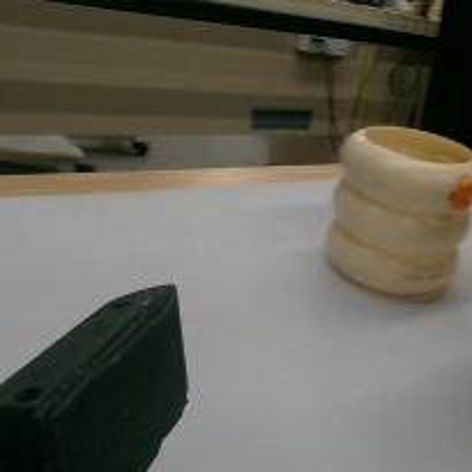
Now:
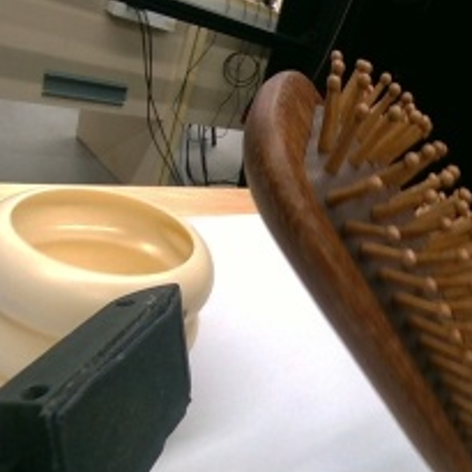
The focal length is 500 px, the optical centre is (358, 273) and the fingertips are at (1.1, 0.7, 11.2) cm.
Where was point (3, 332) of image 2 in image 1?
[363, 210]
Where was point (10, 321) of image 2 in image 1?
[369, 200]
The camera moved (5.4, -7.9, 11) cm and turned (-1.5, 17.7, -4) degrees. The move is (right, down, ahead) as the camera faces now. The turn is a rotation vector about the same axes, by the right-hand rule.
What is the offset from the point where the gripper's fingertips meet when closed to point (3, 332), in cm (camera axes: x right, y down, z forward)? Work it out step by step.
In image 1: (363, 210)
Lens distortion: small
Without the rotation = (363, 210) rotated by (1.5, -17.7, 4) degrees = (209, 188)
Parallax in x = 209 - 3 = 206 px
Pixels from centre = 209 - 358 = -149 px
Depth = (focal length · move right - pixels from centre · move ahead) / parallax = (500 · 5.4 - (-149) · 11) / 206 = (2700 - (-1639)) / 206 = 4339 / 206 = 21.1 cm
Right of the camera = (x - centre x) · depth / focal length = (3 - 358) · 21.1 / 500 = -15.0 cm
Down from the camera = (y - centre y) · depth / focal length = (332 - 273) · 21.1 / 500 = 2.5 cm
From the fingertips = (right, down, depth) - fingertips = (-15.0, 2.5, 21.1) - (1.1, 0.7, 11.2) = (-16.1, 1.8, 9.9) cm
Between the fingers? no
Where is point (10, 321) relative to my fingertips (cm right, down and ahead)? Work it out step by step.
In image 1: (369, 200)
Lens distortion: small
Without the rotation = (369, 200) rotated by (1.5, -17.7, 4) degrees = (216, 179)
Parallax in x = 216 - 10 = 206 px
Pixels from centre = 216 - 358 = -142 px
Depth = (focal length · move right - pixels from centre · move ahead) / parallax = (500 · 5.4 - (-142) · 11) / 206 = (2700 - (-1562)) / 206 = 4262 / 206 = 20.7 cm
Right of the camera ≈ -14.6 cm
Down from the camera ≈ 2.0 cm
From the fingertips = (right, down, depth) - fingertips = (-14.6, 2.0, 20.7) - (1.1, 0.7, 11.2) = (-15.7, 1.3, 9.5) cm
Between the fingers? no
